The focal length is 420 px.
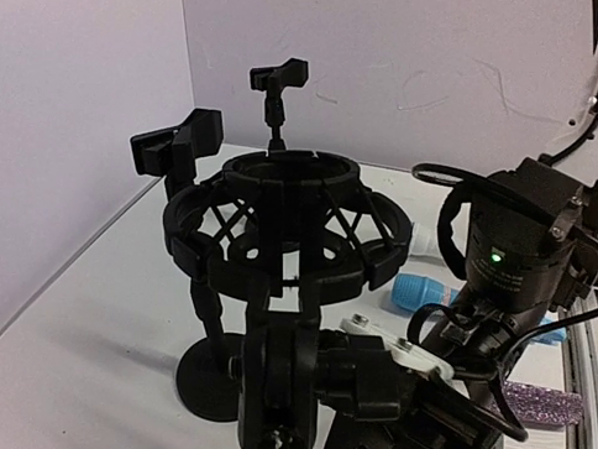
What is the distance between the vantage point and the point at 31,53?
0.47 metres

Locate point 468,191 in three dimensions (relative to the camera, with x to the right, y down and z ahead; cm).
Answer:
(8.8, -1.8, 20.5)

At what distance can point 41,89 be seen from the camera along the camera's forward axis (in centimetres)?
50.3

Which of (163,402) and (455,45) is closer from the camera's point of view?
(163,402)

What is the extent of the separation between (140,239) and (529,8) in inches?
29.89

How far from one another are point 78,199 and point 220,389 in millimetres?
412

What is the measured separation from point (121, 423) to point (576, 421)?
484 mm

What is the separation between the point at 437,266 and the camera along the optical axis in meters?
0.57

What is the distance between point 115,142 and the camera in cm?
68.6

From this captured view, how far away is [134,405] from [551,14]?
33.32 inches

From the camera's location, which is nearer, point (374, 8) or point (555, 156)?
point (555, 156)

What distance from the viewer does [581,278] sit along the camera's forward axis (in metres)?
0.23

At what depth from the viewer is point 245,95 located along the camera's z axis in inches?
33.82

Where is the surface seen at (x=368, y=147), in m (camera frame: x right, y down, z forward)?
(0.141, -0.155, 0.834)

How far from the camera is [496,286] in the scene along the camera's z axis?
198mm

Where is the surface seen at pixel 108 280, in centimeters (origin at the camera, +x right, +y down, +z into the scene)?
(-27.4, 7.9, 55.8)

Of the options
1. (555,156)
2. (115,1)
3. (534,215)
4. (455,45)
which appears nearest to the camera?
(534,215)

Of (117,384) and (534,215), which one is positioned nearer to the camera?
(534,215)

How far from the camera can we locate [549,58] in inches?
24.33

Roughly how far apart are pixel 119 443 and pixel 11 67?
0.49 m

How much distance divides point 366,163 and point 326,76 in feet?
0.65

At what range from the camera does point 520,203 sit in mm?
182

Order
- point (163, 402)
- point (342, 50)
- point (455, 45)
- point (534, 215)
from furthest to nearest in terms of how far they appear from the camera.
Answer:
1. point (342, 50)
2. point (455, 45)
3. point (163, 402)
4. point (534, 215)
